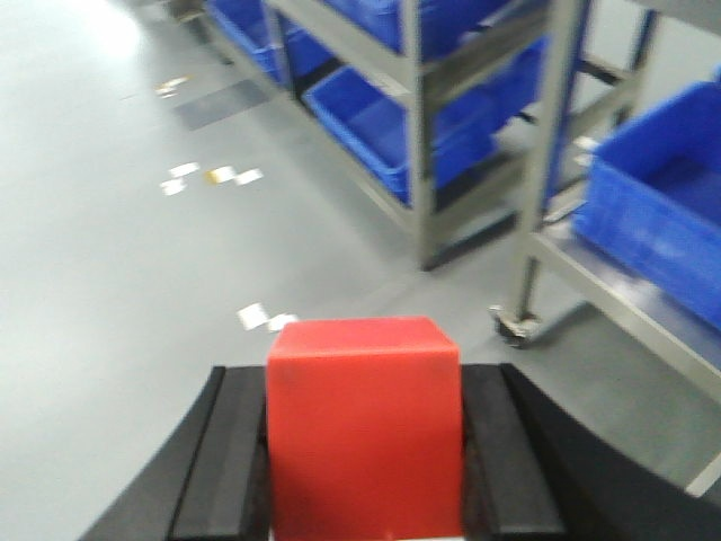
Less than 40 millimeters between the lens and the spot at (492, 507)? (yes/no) No.
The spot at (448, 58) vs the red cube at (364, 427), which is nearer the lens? red cube at (364, 427)
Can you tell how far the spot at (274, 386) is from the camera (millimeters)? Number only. 96
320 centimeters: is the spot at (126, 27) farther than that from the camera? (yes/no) No.
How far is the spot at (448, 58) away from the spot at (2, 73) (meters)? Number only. 1.942
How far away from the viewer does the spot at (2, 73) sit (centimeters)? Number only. 217.2
